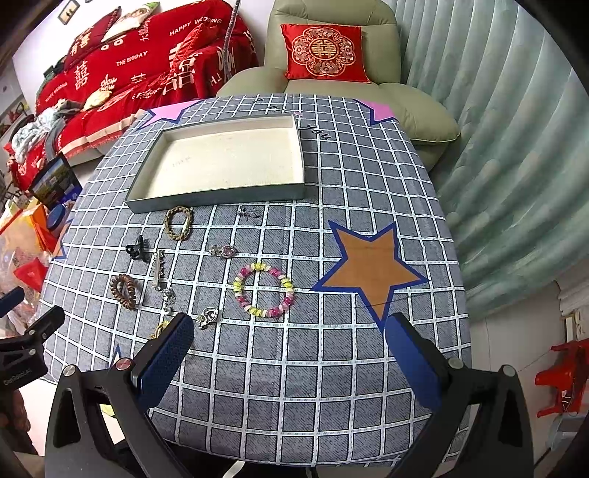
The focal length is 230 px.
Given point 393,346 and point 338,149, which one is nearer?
point 393,346

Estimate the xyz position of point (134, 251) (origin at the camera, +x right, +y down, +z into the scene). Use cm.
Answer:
(-22.2, 0.0, 27.2)

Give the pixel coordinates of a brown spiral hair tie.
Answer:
(124, 291)

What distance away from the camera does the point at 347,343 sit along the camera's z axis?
0.781 feet

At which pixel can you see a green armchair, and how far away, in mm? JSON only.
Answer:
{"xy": [331, 70], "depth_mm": 796}

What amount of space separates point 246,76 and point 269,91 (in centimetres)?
16.7

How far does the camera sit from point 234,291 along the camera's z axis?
0.861ft

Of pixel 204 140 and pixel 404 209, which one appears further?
pixel 204 140

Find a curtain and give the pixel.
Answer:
[515, 154]

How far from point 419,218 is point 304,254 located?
203 mm

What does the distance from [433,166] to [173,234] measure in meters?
1.053

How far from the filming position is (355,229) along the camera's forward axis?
309 mm

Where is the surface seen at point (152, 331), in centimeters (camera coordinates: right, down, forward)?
(-17.3, 10.1, 23.8)

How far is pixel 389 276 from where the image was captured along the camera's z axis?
27.7 centimetres

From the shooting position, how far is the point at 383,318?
251mm

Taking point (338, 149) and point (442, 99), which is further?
point (442, 99)

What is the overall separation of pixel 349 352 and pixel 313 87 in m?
0.983

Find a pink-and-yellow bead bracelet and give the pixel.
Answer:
(264, 289)

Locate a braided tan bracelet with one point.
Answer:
(178, 222)

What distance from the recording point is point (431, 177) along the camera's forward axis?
892 millimetres

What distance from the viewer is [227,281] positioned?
0.273 metres

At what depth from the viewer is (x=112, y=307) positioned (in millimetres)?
247
